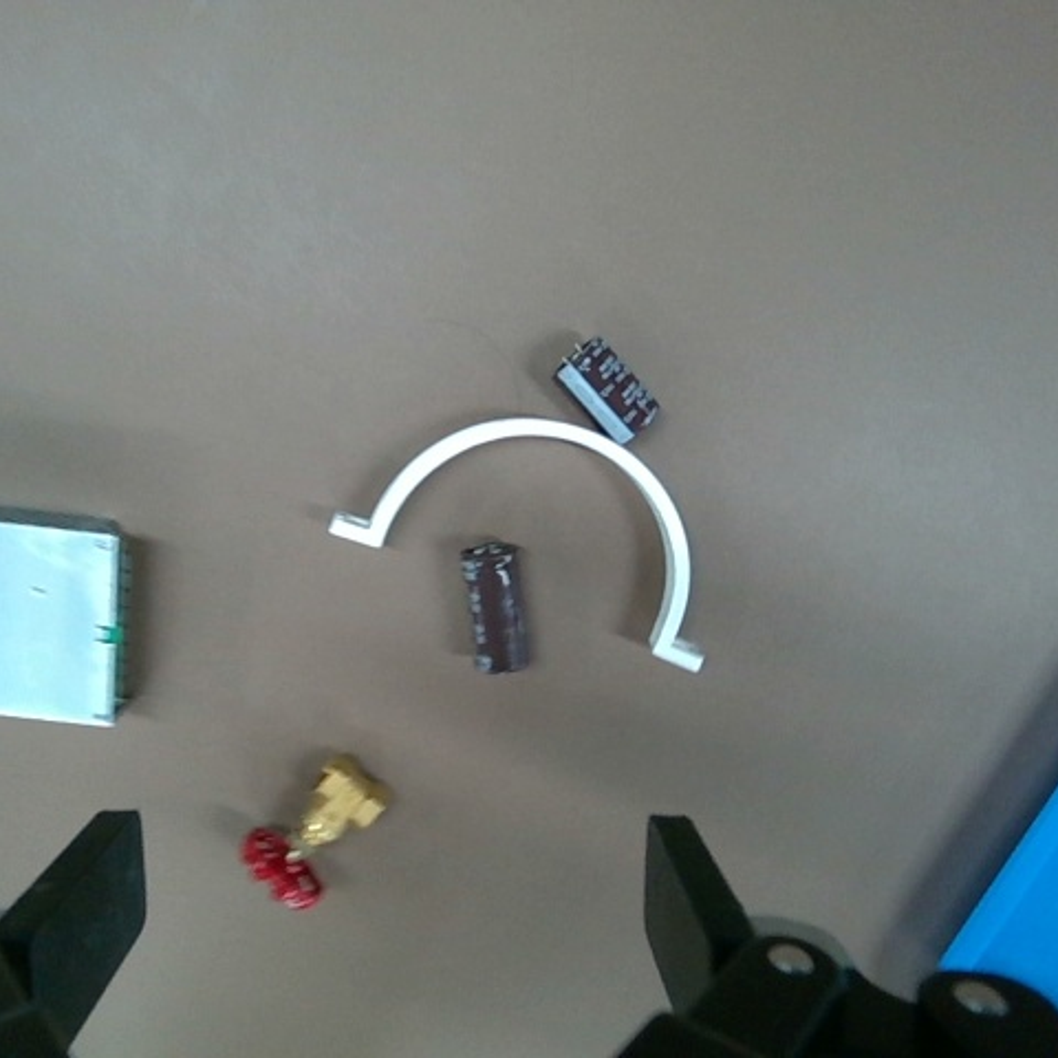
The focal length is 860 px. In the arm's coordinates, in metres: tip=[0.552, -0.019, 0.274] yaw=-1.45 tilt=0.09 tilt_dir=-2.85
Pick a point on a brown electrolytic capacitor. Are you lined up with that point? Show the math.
Brown electrolytic capacitor: at (488, 563)
Where the gripper would land: (420, 564)
Error right in the picture ≈ 0.034 m
Error up in the picture ≈ 0.005 m
Picture right, in the arm's axes = (cos(yaw), sin(yaw)) = (cos(-1.45), sin(-1.45)) = (0.121, -0.993)
Picture up, in the arm's axes = (-sin(yaw), cos(yaw)) = (0.993, 0.121)
Move = error right × picture right + error up × picture up = 0.034 × (0.121, -0.993) + 0.005 × (0.993, 0.121) = (0.009, -0.033) m
Target = tip + move = (0.552, -0.019) + (0.009, -0.033) = (0.561, -0.052) m
Length of the move = √(0.009² + (-0.033)²) = 0.034 m
Lined up (within 0.02 m)? 0.034 ≥ 0.02, so no
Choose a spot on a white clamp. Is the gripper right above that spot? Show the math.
White clamp: at (364, 530)
Where the gripper would land: (420, 564)
Error right in the picture ≈ -0.026 m
Error up in the picture ≈ 0.022 m
Picture right, in the arm's axes = (cos(yaw), sin(yaw)) = (cos(-1.45), sin(-1.45)) = (0.121, -0.993)
Picture up, in the arm's axes = (-sin(yaw), cos(yaw)) = (0.993, 0.121)
Move = error right × picture right + error up × picture up = -0.026 × (0.121, -0.993) + 0.022 × (0.993, 0.121) = (0.019, 0.028) m
Target = tip + move = (0.552, -0.019) + (0.019, 0.028) = (0.571, 0.009) m
Length of the move = √(0.019² + 0.028²) = 0.034 m
Lined up (within 0.02 m)? 0.034 ≥ 0.02, so no
